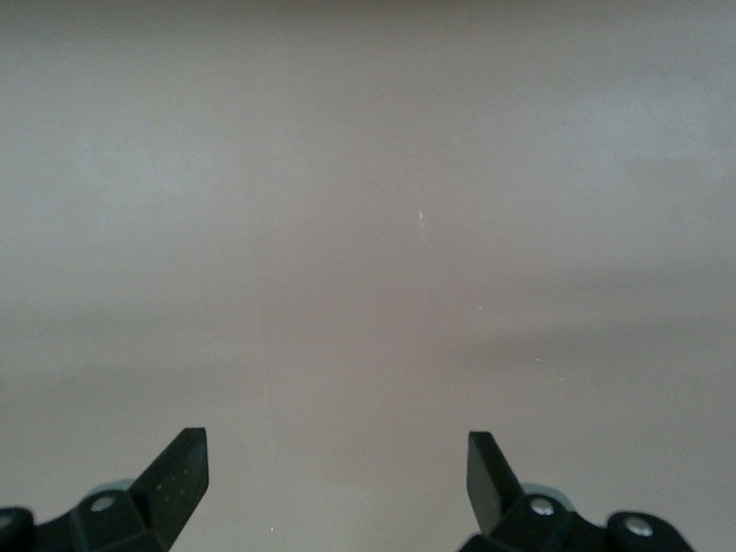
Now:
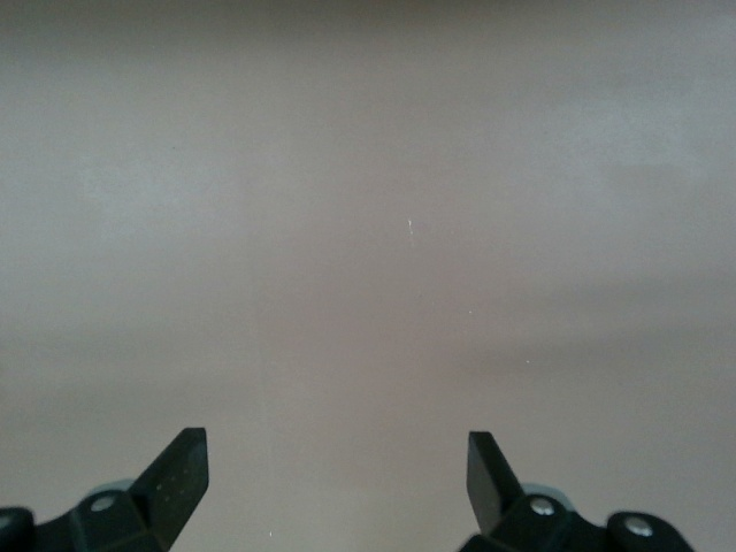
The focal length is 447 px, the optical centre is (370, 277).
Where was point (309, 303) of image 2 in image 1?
[316, 296]
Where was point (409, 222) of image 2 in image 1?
[421, 214]
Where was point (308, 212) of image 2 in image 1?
[316, 202]
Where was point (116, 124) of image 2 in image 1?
[115, 106]
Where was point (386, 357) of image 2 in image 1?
[394, 352]
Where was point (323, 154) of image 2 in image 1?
[332, 142]
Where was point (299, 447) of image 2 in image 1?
[303, 443]
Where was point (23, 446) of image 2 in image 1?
[19, 438]
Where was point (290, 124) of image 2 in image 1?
[298, 110]
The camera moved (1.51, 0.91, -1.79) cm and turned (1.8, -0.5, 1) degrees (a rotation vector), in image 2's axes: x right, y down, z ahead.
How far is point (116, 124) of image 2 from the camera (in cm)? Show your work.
In image 1: (115, 106)
Lens distortion: small
With the camera's turn undone = (115, 106) rotated by (-1.8, 0.5, -1) degrees = (120, 127)
Shift in x = 120 − 116 = 4 px, too small to triangulate
Estimated depth ≈ 55.2 cm
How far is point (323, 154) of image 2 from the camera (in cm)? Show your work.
In image 1: (332, 142)
Lens distortion: small
With the camera's turn undone = (332, 142) rotated by (-1.8, 0.5, -1) degrees = (334, 158)
Shift in x = 334 − 323 = 11 px
Pixels from centre = 334 − 370 = -36 px
Depth = (focal length × move right − pixels from centre × move ahead) ÷ shift = (447 × 1.51 − (-36) × (-1.79)) ÷ 11 = (674.97 − 64.44) ÷ 11 = 610.53 ÷ 11 = 55.5 cm
